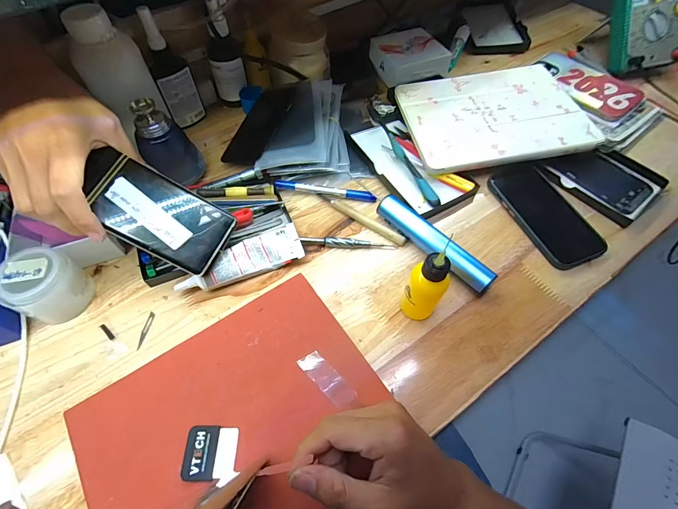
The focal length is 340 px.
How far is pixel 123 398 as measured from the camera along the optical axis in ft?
1.013

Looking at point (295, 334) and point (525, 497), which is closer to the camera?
point (295, 334)

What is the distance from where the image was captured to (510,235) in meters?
0.414

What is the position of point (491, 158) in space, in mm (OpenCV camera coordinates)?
(200, -126, 447)

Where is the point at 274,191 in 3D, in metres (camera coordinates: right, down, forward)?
(-0.082, -0.080, 0.435)

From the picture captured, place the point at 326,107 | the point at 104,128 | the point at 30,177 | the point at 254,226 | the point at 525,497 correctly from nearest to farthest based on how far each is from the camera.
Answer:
the point at 30,177
the point at 104,128
the point at 254,226
the point at 326,107
the point at 525,497

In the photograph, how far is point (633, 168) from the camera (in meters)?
0.467

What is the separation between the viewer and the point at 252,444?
0.284 meters

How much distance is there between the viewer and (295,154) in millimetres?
434

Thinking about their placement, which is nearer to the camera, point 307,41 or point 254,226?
point 254,226

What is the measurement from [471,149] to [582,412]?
0.989 metres

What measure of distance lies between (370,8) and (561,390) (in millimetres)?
1140

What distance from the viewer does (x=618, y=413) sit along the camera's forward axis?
996 millimetres

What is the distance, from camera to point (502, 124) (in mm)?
474

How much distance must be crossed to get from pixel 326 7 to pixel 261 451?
65.8cm

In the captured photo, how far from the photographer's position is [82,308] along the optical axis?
362mm

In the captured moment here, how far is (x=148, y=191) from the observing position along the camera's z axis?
0.333 m

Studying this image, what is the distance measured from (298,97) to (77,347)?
1.386 ft

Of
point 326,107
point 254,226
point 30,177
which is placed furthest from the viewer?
point 326,107

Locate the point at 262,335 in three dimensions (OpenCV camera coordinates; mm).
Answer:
(-76, 81, 339)

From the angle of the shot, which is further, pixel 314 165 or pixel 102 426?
pixel 314 165

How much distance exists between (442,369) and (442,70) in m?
0.492

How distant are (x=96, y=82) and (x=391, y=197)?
376mm
